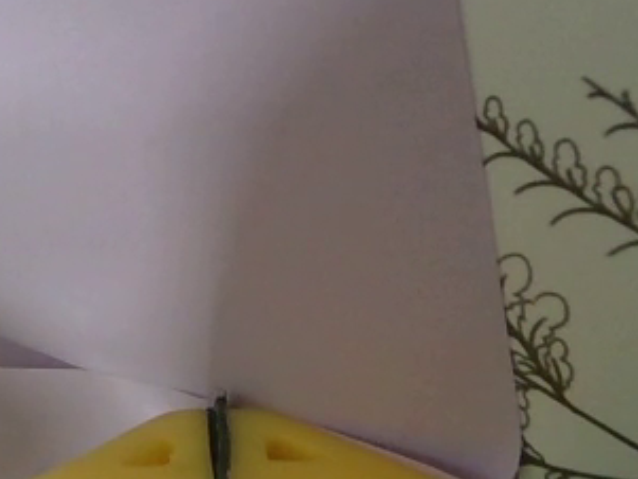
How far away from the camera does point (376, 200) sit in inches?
2.82

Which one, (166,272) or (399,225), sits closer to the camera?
(399,225)

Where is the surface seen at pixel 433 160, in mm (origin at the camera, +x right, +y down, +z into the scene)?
(9, -6, 66)

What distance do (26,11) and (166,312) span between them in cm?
3.8

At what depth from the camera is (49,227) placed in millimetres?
104

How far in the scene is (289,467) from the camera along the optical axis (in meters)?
0.079

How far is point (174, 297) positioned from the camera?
0.308 ft

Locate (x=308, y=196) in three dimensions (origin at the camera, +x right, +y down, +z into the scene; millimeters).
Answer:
(-1, -4, 76)

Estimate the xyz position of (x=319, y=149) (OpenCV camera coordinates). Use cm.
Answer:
(0.0, -0.8, 7.3)

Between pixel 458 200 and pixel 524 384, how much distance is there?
0.016 metres

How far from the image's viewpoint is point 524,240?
65 mm

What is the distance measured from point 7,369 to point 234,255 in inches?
2.26

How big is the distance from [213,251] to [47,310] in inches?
1.48

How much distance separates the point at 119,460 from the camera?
3.09 inches

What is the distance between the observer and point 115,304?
4.00 inches

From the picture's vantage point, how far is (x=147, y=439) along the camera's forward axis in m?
0.083

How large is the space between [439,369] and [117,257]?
0.042 meters

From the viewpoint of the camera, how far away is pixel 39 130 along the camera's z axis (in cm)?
9.7

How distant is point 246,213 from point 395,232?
1.7 cm

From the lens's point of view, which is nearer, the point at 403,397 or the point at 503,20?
the point at 503,20
